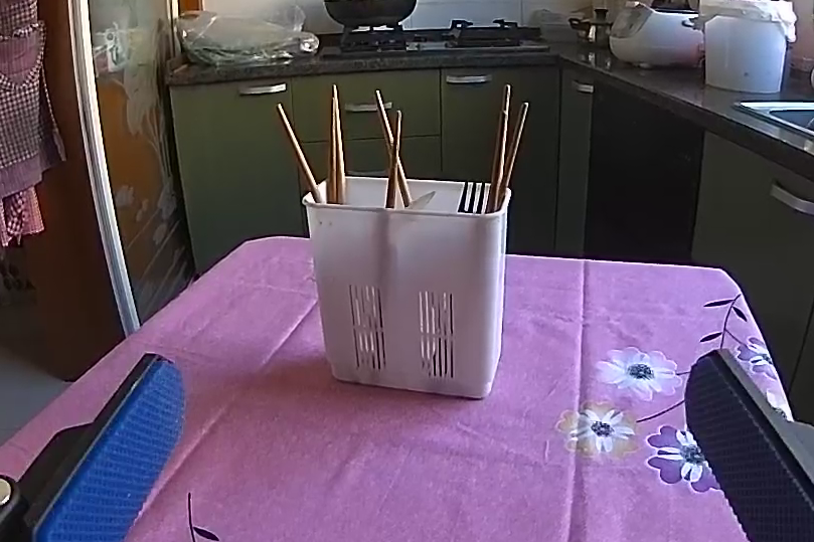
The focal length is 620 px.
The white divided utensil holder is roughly 13.8 cm across.
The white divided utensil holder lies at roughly 43.7 cm from the camera.
